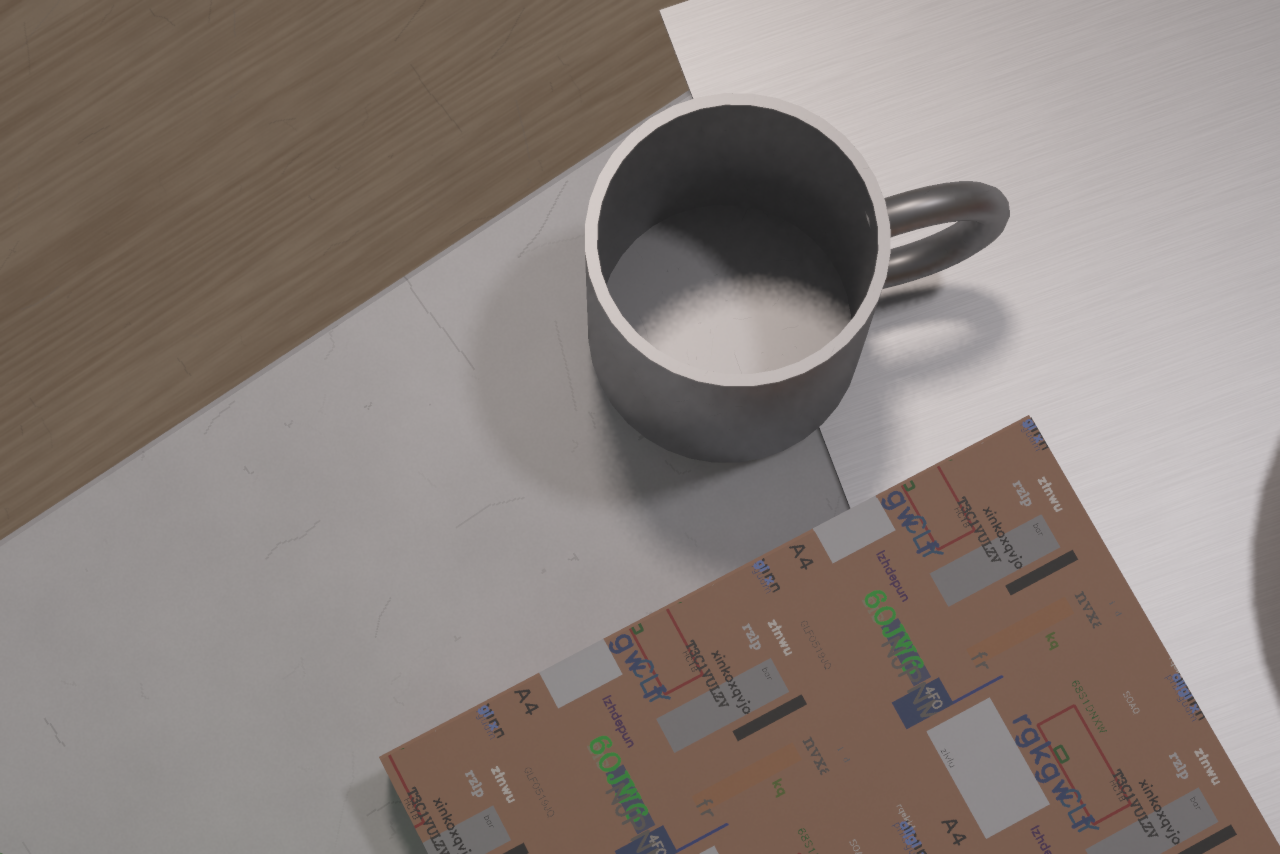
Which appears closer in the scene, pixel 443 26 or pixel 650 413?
pixel 650 413

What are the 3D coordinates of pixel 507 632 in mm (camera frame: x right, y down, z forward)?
(-35, 55, 752)

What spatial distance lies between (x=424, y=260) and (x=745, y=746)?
2.393ft

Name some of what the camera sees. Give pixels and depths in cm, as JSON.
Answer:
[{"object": "mug", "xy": [751, 270], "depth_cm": 76.9}]

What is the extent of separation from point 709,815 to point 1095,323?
0.17 metres

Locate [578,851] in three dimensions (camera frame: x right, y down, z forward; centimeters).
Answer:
(-1.5, 10.6, 70.9)

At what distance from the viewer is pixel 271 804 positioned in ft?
2.43

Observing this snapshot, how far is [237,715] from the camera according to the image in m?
0.75

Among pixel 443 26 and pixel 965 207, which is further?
pixel 443 26

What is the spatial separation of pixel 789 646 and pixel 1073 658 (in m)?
0.07

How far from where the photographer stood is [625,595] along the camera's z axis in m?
0.76

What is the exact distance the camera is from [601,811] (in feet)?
2.33

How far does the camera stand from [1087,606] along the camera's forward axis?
72.5 centimetres

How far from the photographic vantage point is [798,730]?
717mm

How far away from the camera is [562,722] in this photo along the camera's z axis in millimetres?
717

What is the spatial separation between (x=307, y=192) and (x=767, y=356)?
2.279ft

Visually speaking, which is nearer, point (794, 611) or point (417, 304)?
point (794, 611)

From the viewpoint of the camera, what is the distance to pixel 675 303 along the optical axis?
0.77 metres
